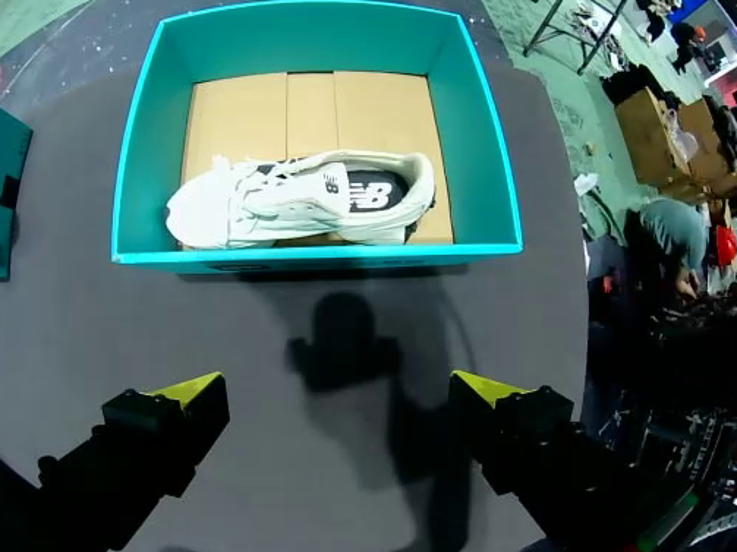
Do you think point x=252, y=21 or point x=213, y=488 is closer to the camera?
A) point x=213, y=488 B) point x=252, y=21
B
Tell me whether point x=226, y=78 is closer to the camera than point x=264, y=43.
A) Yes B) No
B
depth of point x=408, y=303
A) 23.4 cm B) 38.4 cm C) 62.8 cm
B
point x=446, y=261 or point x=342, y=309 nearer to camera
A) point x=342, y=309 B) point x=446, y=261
B
